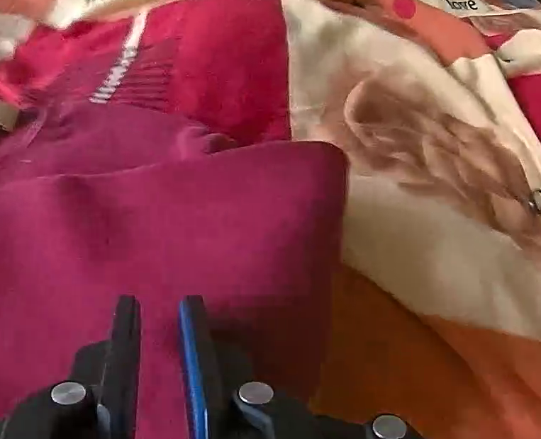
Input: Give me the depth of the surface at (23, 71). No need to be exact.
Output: From the viewpoint of this photo, the surface at (23, 71) is 31 cm away.
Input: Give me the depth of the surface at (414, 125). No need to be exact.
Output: From the viewpoint of this photo, the surface at (414, 125) is 31 cm away.
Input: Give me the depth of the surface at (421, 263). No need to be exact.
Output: From the viewpoint of this photo, the surface at (421, 263) is 20 cm away.
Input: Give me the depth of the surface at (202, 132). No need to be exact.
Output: From the viewpoint of this photo, the surface at (202, 132) is 21 cm away.
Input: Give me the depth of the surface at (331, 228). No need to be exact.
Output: From the viewpoint of this photo, the surface at (331, 228) is 17 cm away.
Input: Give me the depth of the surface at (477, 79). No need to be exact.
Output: From the viewpoint of this photo, the surface at (477, 79) is 36 cm away.
